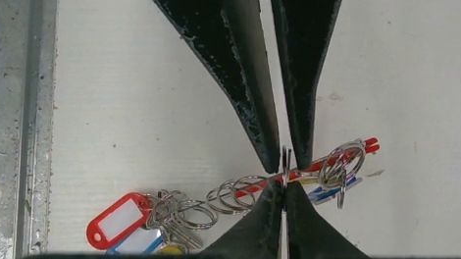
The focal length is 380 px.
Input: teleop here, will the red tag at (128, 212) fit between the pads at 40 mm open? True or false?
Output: True.
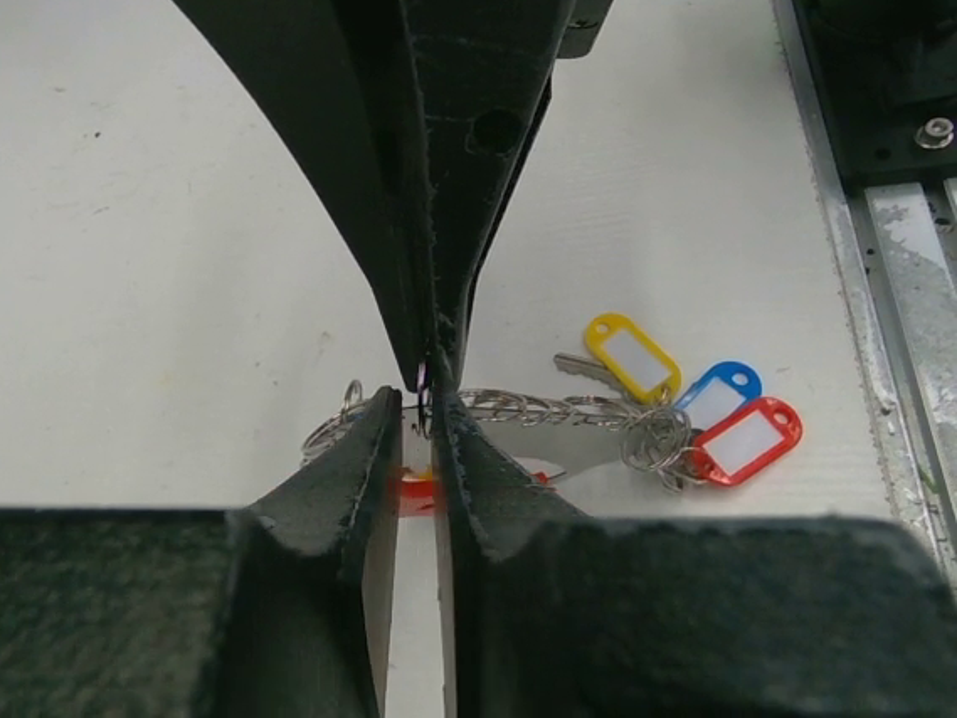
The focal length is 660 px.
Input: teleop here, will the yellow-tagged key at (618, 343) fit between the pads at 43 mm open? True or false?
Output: True.
